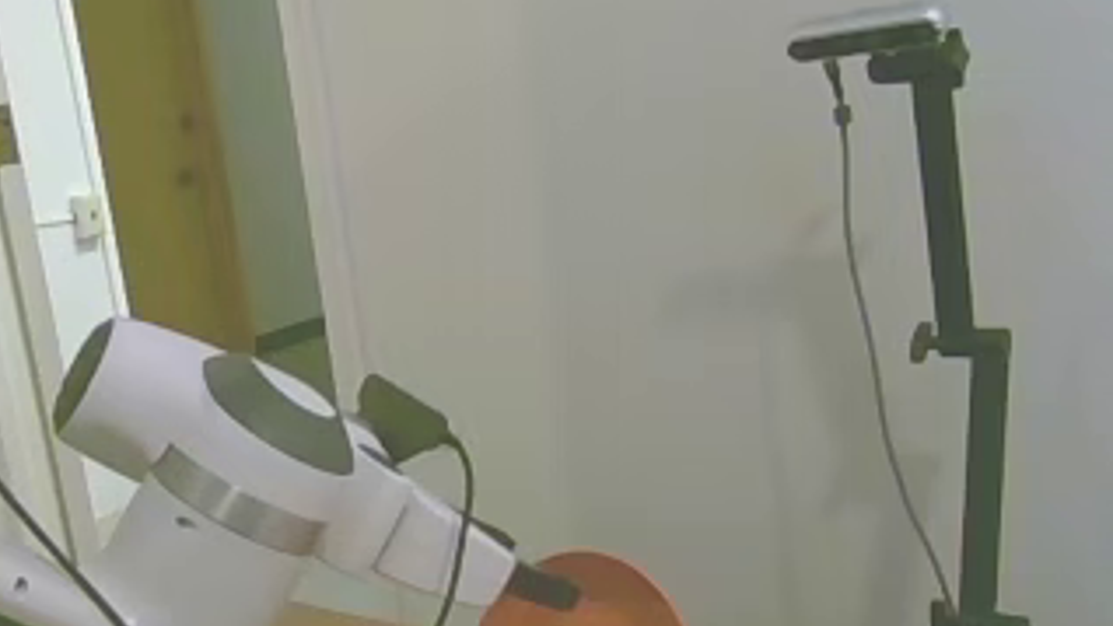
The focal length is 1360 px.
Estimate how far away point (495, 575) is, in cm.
78.0
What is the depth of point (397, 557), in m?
0.76
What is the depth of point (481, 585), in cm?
77.7
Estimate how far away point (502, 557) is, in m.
0.78
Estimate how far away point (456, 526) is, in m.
0.76
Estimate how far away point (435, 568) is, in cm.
76.3
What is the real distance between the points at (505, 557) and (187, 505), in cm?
20.5
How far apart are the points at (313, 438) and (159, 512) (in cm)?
8.4
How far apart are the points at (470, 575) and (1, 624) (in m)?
0.27
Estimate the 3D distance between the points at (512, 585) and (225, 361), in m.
0.25
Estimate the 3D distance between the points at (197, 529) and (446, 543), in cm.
16.0
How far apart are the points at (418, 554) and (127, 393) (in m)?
0.18
